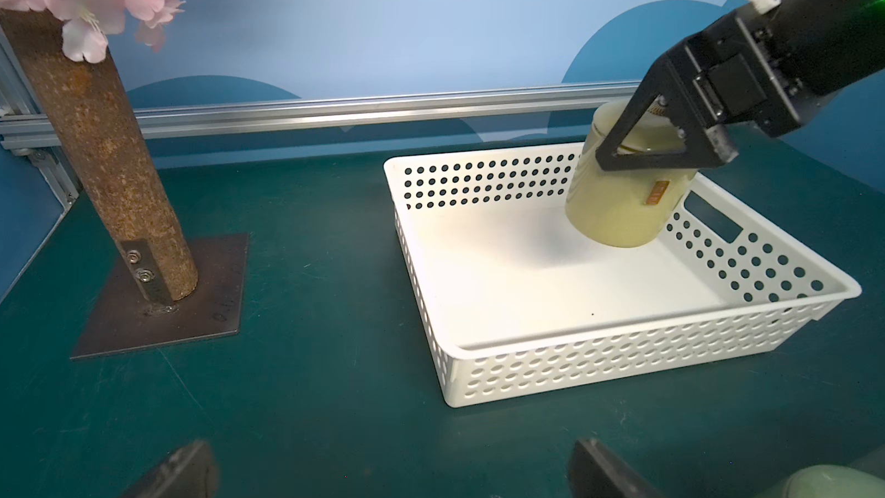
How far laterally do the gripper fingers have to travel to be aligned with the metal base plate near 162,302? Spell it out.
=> Left by twenty-two centimetres.
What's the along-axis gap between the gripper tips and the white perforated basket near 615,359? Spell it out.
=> Fifteen centimetres.
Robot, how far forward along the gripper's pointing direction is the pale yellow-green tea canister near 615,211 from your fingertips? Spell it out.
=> Twenty centimetres.
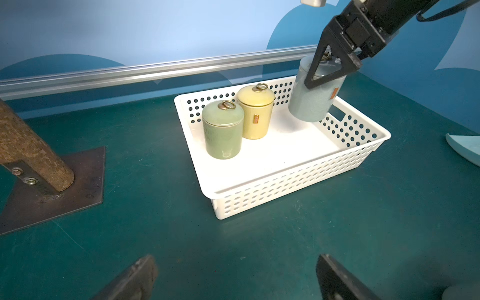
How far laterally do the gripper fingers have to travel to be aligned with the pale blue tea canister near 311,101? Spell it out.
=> Right by thirteen centimetres.
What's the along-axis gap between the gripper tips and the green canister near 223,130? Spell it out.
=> Twenty-three centimetres.
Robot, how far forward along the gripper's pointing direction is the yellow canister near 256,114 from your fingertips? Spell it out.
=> Twenty-nine centimetres.
